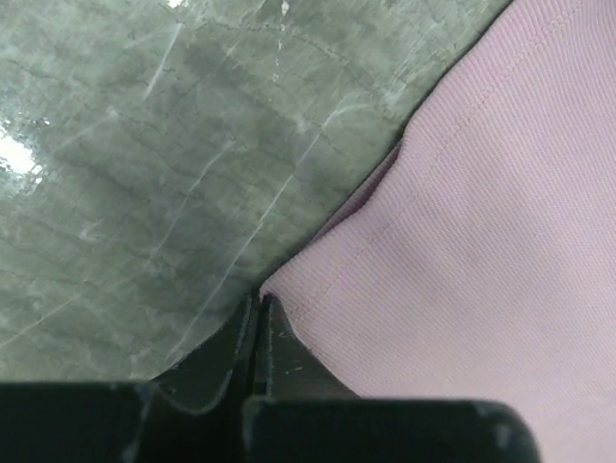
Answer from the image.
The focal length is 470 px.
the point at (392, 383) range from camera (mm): 185
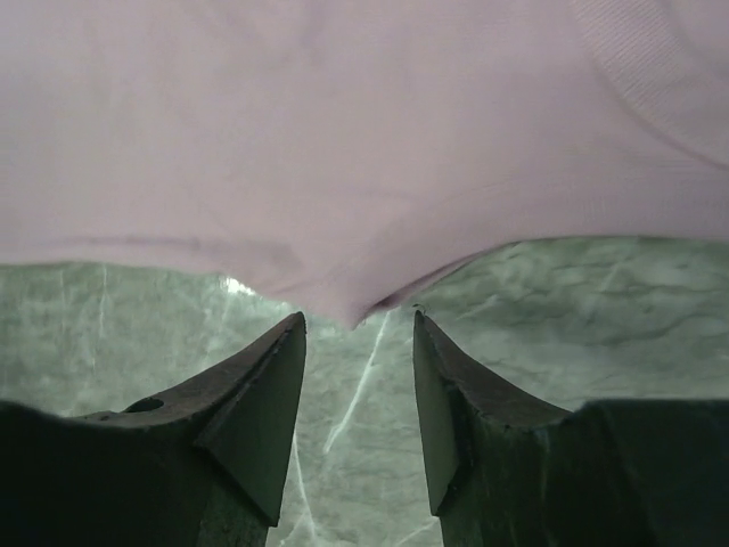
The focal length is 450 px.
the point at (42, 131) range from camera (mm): 240
